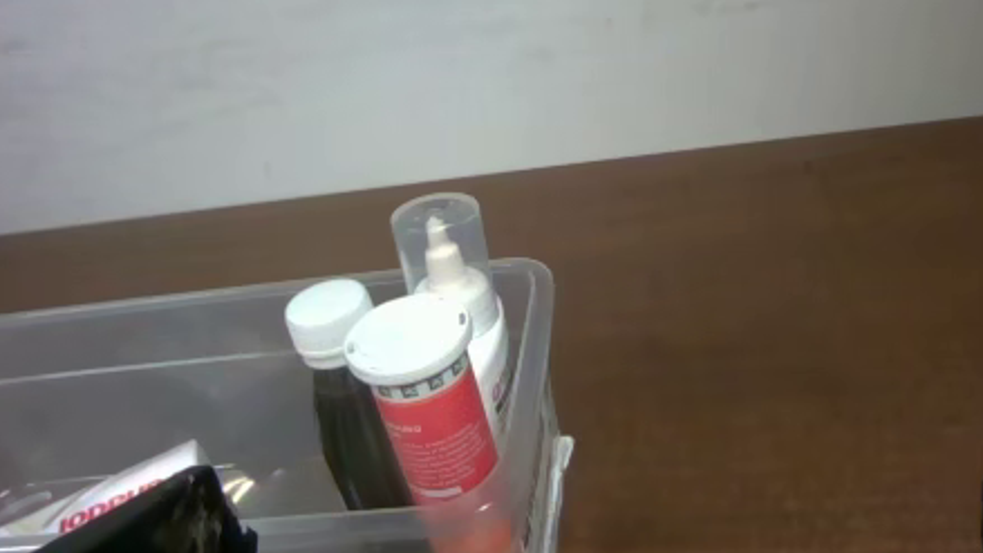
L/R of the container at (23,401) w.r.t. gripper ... Left.
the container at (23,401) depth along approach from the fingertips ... 0.207 m.
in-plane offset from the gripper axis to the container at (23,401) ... 0.265 m left, 0.142 m down.
